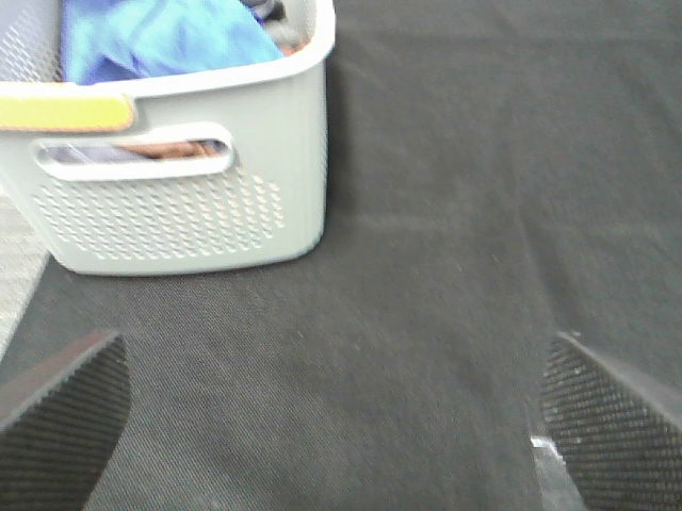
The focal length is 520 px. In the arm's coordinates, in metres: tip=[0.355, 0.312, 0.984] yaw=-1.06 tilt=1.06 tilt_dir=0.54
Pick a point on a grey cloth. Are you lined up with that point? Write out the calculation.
Grey cloth: at (358, 375)
Going straight down, the gripper lands: below the picture
Offset right in the picture ~ 0.011 m
Offset up in the picture ~ 0.115 m
Picture right, in the arm's axes = (cos(yaw), sin(yaw)) = (cos(-1.06), sin(-1.06)) = (0.489, -0.872)
Picture up, in the arm's axes = (-sin(yaw), cos(yaw)) = (0.872, 0.489)
Move = offset right * picture right + offset up * picture up = 0.011 * (0.489, -0.872) + 0.115 * (0.872, 0.489) = (0.106, 0.047) m
Goal = tip + move = (0.355, 0.312) + (0.106, 0.047) = (0.461, 0.359) m
Distance to move = sqrt(0.106**2 + 0.047**2) = 0.116 m
Lined up (within 0.02 m)? 0.116 >= 0.02, so no
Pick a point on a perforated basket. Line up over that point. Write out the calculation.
Perforated basket: at (247, 207)
Going straight down, the gripper lands: below the picture
Offset right in the picture ~ -0.070 m
Offset up in the picture ~ 0.212 m
Picture right, in the arm's axes = (cos(yaw), sin(yaw)) = (cos(-1.06), sin(-1.06)) = (0.489, -0.872)
Picture up, in the arm's axes = (-sin(yaw), cos(yaw)) = (0.872, 0.489)
Move = offset right * picture right + offset up * picture up = -0.070 * (0.489, -0.872) + 0.212 * (0.872, 0.489) = (0.151, 0.165) m
Goal = tip + move = (0.355, 0.312) + (0.151, 0.165) = (0.506, 0.477) m
Distance to move = sqrt(0.151**2 + 0.165**2) = 0.224 m
Already lined up (within 0.02 m)? 0.224 >= 0.02, so no
